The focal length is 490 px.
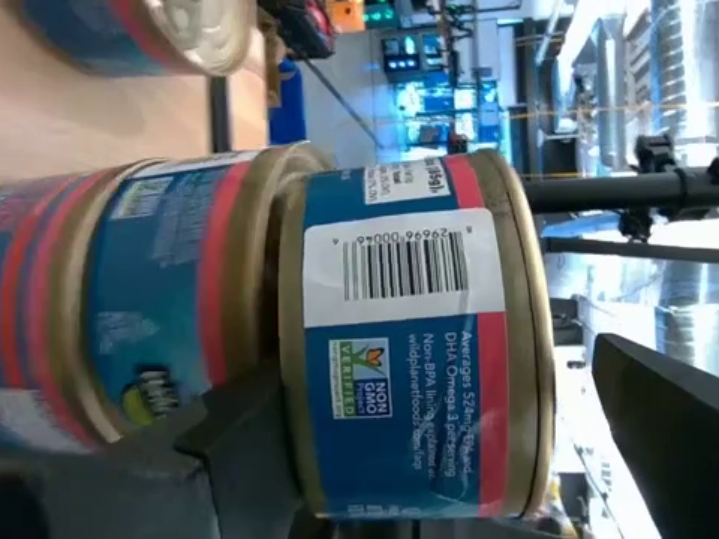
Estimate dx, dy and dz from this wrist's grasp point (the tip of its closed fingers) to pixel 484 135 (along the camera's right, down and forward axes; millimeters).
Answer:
(1273, -1399, 4792)

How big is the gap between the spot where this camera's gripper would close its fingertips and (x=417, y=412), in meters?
0.03

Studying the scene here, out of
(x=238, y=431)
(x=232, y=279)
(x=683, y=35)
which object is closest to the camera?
(x=238, y=431)

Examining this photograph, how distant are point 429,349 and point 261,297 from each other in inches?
1.45

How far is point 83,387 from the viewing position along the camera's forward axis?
110 millimetres

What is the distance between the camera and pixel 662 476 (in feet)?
0.25

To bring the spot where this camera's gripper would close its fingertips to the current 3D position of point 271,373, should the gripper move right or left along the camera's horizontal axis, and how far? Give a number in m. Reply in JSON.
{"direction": "left", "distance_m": 0.036}

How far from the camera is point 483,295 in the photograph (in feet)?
0.27

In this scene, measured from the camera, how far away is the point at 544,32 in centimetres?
459.2

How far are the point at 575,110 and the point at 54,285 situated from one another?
5227 millimetres

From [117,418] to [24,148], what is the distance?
90 mm

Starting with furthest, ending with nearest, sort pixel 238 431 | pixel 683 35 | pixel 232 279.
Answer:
1. pixel 683 35
2. pixel 232 279
3. pixel 238 431

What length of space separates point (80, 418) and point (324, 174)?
0.252ft

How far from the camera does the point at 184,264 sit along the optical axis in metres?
0.10

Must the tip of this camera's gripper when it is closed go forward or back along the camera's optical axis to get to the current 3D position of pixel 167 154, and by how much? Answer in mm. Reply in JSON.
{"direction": "forward", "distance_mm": 115}

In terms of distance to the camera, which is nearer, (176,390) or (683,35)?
(176,390)

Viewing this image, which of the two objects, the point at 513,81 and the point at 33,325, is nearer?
the point at 33,325

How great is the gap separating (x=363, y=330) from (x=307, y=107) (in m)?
3.07

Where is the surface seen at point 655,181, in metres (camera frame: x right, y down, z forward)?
(0.407, -0.121, 0.627)

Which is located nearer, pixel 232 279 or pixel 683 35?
pixel 232 279

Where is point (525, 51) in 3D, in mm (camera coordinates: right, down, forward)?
(1652, -2172, 4688)

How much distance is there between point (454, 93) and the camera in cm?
489.7

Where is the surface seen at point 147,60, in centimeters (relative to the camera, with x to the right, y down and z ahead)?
(-6.6, -6.5, 15.9)

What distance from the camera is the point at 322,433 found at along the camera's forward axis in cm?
8.7

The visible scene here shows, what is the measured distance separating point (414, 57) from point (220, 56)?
17.174 ft

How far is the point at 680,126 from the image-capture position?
3.52 m

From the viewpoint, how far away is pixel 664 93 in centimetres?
370.8
